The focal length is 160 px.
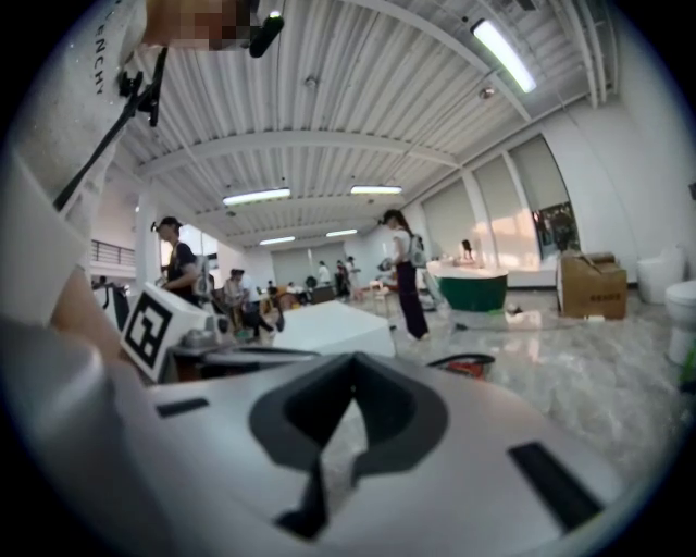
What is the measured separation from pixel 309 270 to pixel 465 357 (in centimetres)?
494.9

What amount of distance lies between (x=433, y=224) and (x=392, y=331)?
3402mm

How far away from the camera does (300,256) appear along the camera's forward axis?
17.521 ft

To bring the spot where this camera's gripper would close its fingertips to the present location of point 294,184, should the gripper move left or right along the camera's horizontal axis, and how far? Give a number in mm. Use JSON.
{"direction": "left", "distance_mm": 1231}

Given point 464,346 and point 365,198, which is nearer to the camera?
point 464,346

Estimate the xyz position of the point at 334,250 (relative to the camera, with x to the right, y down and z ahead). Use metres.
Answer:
(-0.594, -0.783, 5.513)

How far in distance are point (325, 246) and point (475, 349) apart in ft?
16.258

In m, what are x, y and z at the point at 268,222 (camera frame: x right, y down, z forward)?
(-2.586, -1.581, 4.606)

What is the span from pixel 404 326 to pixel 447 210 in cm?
322.1

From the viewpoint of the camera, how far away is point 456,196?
3.333 metres

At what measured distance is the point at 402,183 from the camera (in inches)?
151.83

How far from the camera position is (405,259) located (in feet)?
5.686

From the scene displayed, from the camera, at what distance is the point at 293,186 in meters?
3.208

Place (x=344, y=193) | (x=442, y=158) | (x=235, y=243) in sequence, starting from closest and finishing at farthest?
1. (x=442, y=158)
2. (x=344, y=193)
3. (x=235, y=243)

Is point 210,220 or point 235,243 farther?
point 235,243

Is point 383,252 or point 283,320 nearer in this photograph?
point 283,320

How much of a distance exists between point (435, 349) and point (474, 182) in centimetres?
353.3

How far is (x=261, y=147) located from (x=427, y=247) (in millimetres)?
4484

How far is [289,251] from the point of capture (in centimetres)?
525.7

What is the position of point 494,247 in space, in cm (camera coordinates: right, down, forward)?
(296.0, -54.4, 274.6)

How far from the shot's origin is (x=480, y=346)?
1.267 meters

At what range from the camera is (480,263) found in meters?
3.114

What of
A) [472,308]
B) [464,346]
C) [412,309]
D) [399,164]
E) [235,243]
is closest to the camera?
[464,346]

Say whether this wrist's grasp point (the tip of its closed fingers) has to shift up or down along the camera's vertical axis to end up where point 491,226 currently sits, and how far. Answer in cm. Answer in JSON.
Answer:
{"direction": "up", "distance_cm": 103.3}

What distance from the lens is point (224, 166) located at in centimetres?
200.5

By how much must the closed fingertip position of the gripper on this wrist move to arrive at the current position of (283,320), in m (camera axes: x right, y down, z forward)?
(-0.655, 0.399, 1.372)

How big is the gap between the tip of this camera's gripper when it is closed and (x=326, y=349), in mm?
857
